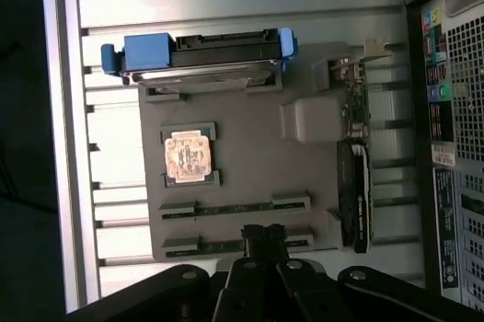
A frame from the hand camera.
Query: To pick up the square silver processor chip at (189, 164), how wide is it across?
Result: 1.7 inches
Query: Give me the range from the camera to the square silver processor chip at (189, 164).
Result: 13.8 inches
